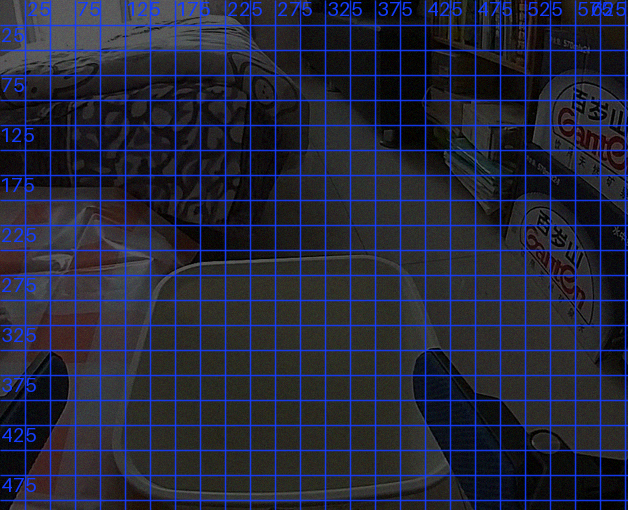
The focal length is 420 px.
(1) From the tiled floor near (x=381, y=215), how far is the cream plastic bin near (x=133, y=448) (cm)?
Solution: 82.4 cm.
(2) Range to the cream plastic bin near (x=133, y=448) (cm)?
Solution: 23.9 cm.
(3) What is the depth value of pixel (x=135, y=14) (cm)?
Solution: 219.5 cm.
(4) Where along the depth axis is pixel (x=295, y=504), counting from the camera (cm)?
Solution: 20.9 cm.
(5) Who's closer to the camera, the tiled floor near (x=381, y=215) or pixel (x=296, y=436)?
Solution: Pixel (x=296, y=436).
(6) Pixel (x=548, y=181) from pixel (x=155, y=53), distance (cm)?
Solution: 73.2 cm.
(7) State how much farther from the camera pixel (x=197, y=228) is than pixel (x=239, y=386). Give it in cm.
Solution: 19.7 cm.
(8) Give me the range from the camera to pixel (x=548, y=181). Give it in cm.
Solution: 70.4 cm.
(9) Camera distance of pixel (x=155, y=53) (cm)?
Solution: 60.3 cm.
